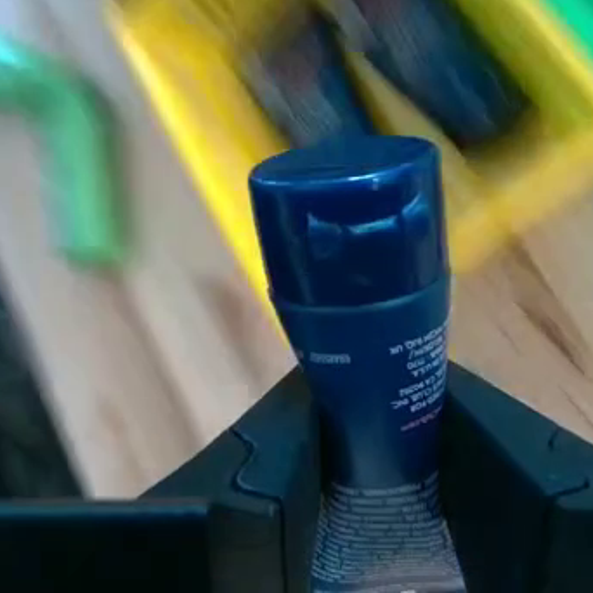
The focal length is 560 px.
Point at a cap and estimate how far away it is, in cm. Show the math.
Pixel: (345, 193)
Edges: (260, 238), (443, 205)
Size in pixels = √((443 − 260)² + (238 − 205)²) = 186 px
Actual size ≈ 2.4 cm
Depth = focal length × actual size / size in pixels = 560 × 2.4 / 186 = 7.2 cm
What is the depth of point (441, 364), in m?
0.08
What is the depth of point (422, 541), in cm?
8.8
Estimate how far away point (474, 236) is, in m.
0.15
